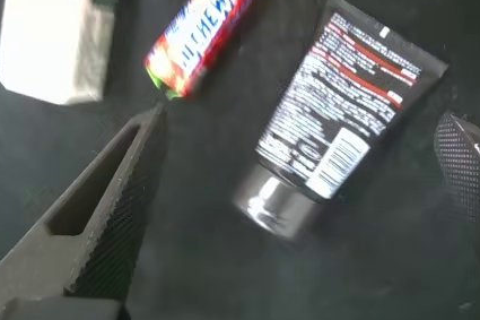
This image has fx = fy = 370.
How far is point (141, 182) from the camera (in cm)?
10.5
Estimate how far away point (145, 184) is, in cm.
10.8
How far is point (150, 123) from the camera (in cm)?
11.4
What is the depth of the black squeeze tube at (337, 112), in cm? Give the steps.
Physical size: about 12.9 cm
Edges: (265, 229), (390, 29)
Size in the image = sqrt((390 - 265)^2 + (229 - 29)^2) = 236 px
Depth = focal length * physical size / size in the image = 370 * 12.9 / 236 = 20.2 cm
